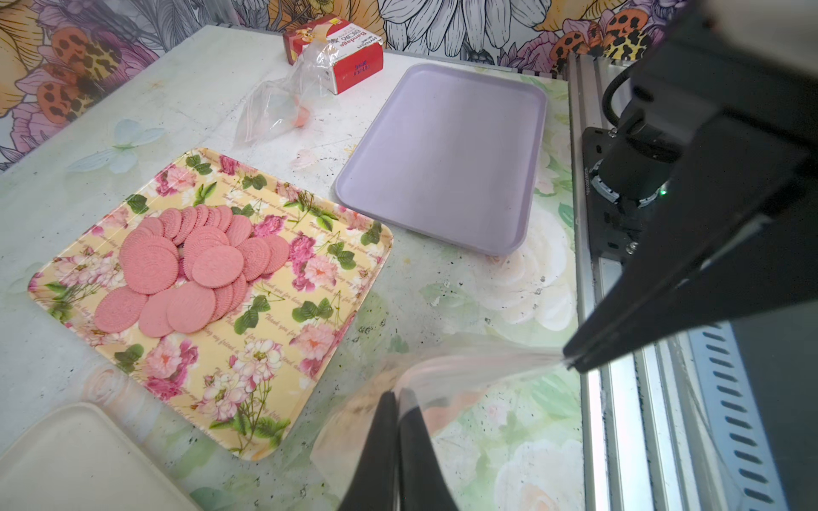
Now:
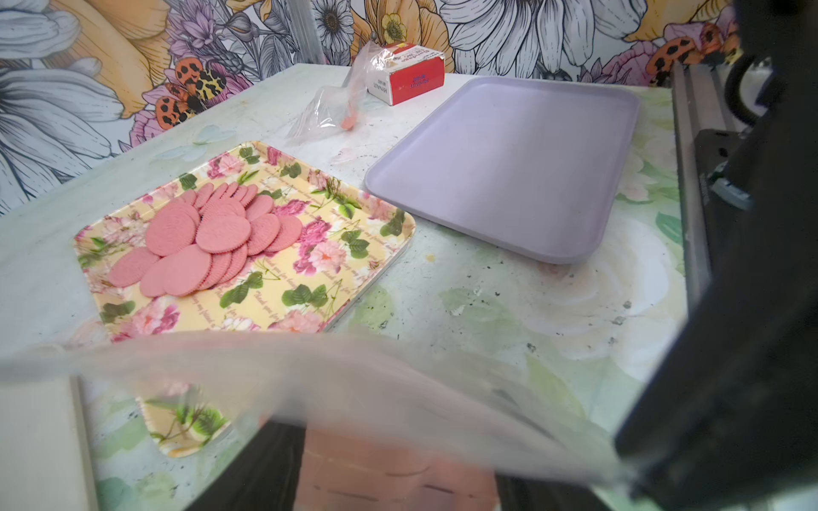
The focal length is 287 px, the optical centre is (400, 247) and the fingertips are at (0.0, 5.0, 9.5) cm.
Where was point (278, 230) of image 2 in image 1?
[269, 253]
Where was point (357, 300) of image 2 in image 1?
[359, 308]
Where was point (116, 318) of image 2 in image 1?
[134, 365]
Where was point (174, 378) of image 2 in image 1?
[221, 403]
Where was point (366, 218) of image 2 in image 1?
[345, 229]
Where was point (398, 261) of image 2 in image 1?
[383, 267]
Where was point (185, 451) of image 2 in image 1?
[263, 453]
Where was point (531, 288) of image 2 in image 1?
[483, 276]
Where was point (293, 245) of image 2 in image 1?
[286, 265]
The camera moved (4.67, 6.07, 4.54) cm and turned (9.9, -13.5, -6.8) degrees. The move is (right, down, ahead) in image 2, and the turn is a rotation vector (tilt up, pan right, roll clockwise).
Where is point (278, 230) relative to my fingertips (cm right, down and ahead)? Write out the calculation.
In image 1: (269, 253)
Lens distortion: small
Without the rotation = (269, 253) rotated by (-9.9, 13.5, 6.8) degrees = (340, 290)
Disparity in x = 340 - 278 = 62 px
Pixels from centre = 340 - 400 = -60 px
Depth = (focal length * move right - pixels from centre * move ahead) / disparity = (287 * 4.67 - (-60) * 4.54) / 62 = (1340.29 - (-272.4)) / 62 = 1612.69 / 62 = 26.0 cm
Right of the camera = (x - centre x) * depth / focal length = (278 - 400) * 26.0 / 287 = -11.1 cm
Down from the camera = (y - centre y) * depth / focal length = (230 - 247) * 26.0 / 287 = -1.5 cm
From the fingertips = (right, down, depth) - fingertips = (-11.1, -1.5, 26.0) - (0.0, 5.0, 9.5) = (-11.1, -6.5, 16.5) cm
If I closed now, would that point be between the fingertips? no
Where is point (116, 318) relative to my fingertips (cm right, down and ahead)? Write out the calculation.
In image 1: (134, 365)
Lens distortion: small
Without the rotation = (134, 365) rotated by (-9.9, 13.5, 6.8) degrees = (213, 374)
Disparity in x = 213 - 116 = 97 px
Pixels from centre = 213 - 400 = -187 px
Depth = (focal length * move right - pixels from centre * move ahead) / disparity = (287 * 4.67 - (-187) * 4.54) / 97 = (1340.29 - (-848.98)) / 97 = 2189.27 / 97 = 22.6 cm
Right of the camera ~ -22.3 cm
Down from the camera ~ 5.3 cm
From the fingertips = (right, down, depth) - fingertips = (-22.3, 5.3, 22.6) - (0.0, 5.0, 9.5) = (-22.3, 0.3, 13.1) cm
If I closed now, would that point be between the fingertips? no
